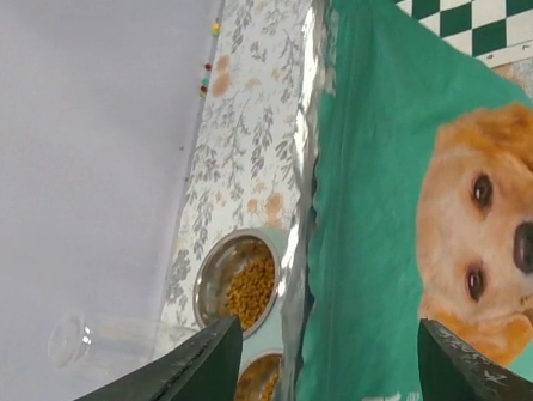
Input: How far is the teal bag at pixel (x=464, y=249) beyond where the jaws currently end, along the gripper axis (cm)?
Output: 5.3cm
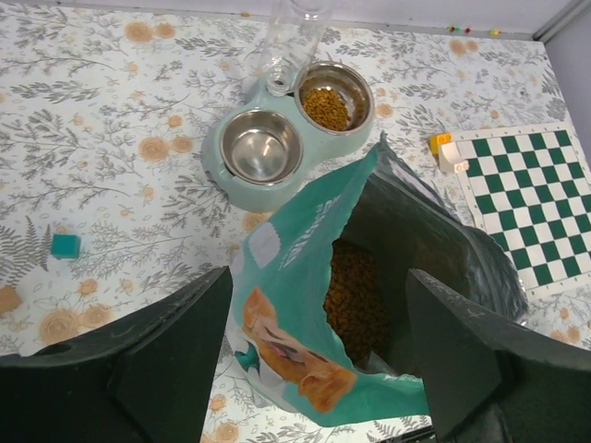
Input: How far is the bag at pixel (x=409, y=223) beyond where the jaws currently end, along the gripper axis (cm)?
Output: 9.7cm
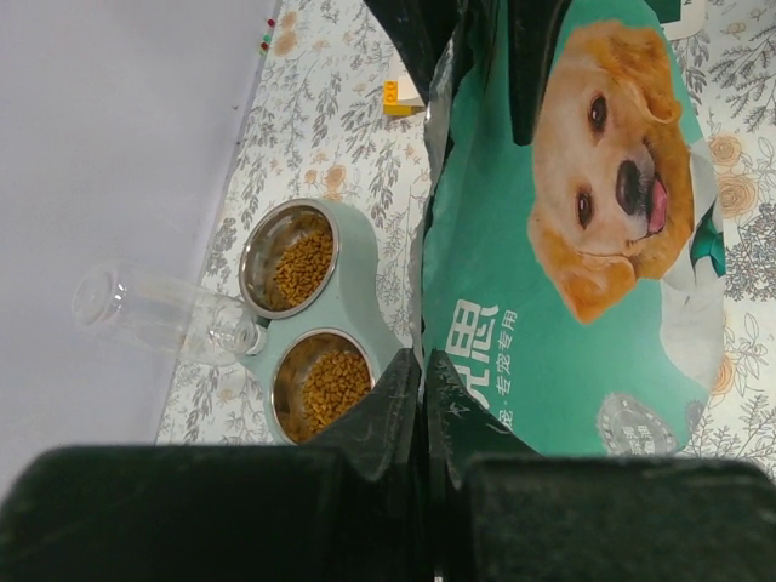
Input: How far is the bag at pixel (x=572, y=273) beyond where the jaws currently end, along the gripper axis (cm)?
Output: 4.7cm
